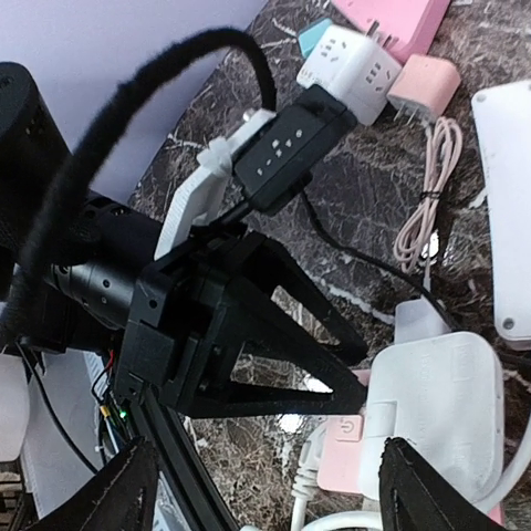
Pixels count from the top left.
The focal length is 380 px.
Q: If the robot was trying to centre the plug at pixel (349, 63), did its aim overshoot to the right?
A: no
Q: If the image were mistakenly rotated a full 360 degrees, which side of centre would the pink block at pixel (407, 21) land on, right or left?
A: right
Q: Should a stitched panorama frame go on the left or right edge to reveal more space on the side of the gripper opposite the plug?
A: left
